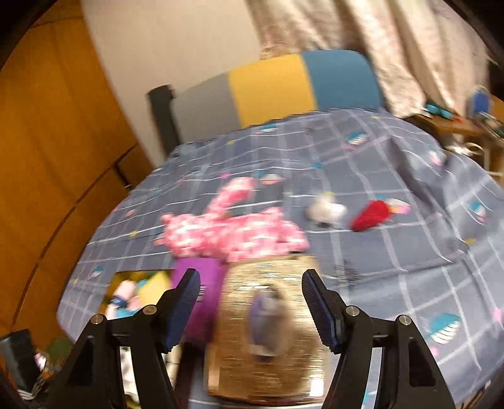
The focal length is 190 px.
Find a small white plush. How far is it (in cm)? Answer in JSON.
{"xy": [326, 209], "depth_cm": 34.2}
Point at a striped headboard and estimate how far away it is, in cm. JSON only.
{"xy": [283, 88], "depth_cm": 75.7}
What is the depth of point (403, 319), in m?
0.059
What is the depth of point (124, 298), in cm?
34.6
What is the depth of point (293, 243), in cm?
32.3
